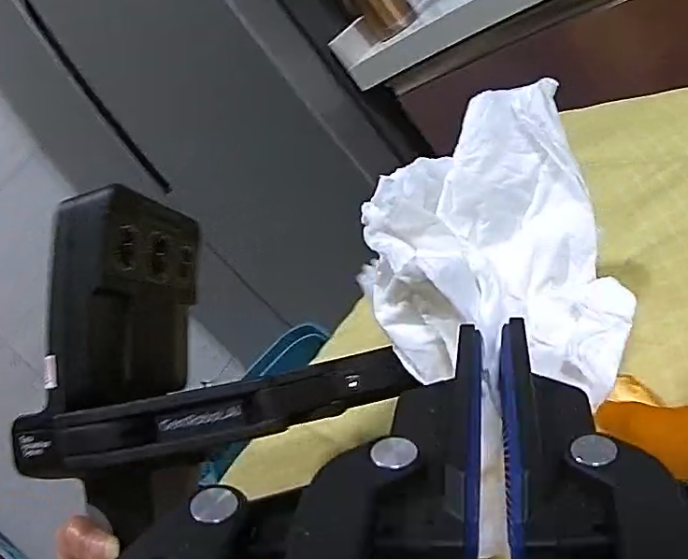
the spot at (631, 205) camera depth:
288 millimeters
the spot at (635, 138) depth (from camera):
325 millimeters
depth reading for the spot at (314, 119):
757 millimeters
